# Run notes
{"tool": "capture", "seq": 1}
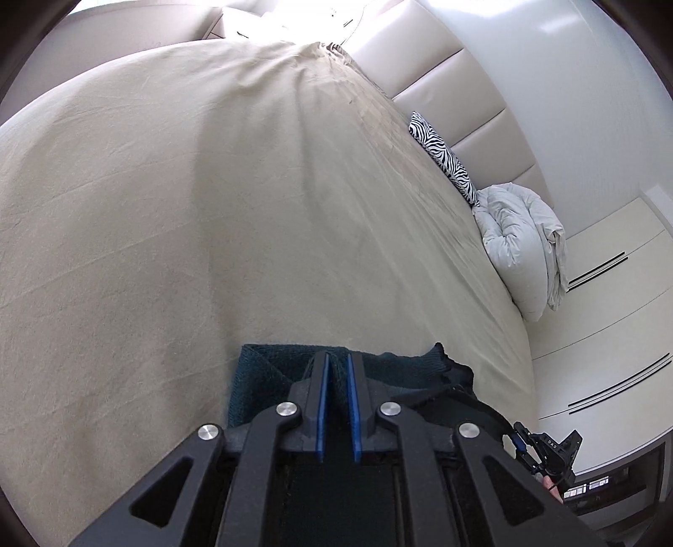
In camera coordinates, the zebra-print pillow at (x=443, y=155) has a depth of 109.6 cm.
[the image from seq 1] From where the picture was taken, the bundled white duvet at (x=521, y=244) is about 88.4 cm away.
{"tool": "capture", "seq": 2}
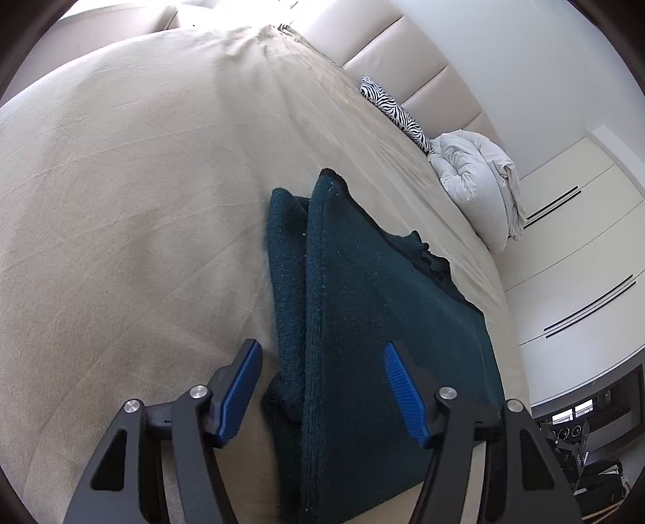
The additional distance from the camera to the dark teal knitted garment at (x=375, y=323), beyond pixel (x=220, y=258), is 4.5 cm.
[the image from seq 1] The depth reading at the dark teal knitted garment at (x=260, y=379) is 13.1 cm.
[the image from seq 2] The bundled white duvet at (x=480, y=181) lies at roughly 92.9 cm from the camera.
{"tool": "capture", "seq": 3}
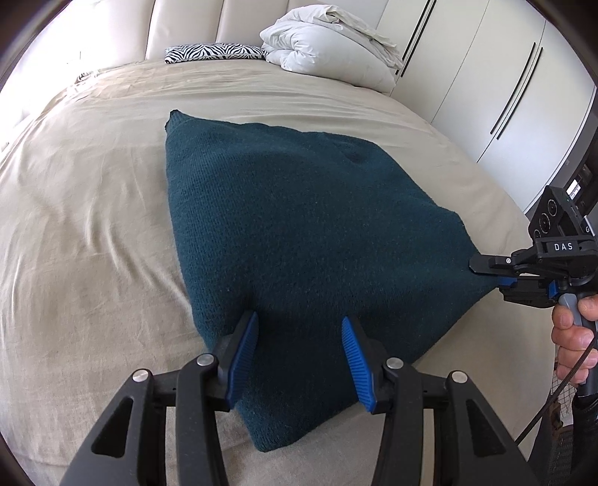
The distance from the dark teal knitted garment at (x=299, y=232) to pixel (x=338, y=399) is 9.5 cm.
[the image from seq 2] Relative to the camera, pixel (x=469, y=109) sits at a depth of 121.0 cm.
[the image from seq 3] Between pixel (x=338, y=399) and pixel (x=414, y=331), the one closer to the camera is pixel (x=338, y=399).
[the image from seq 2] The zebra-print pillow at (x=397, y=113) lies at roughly 110.1 cm from the camera.
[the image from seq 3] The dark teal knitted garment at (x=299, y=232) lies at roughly 12.9 cm from the camera.
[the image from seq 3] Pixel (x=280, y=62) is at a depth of 79.7 cm.
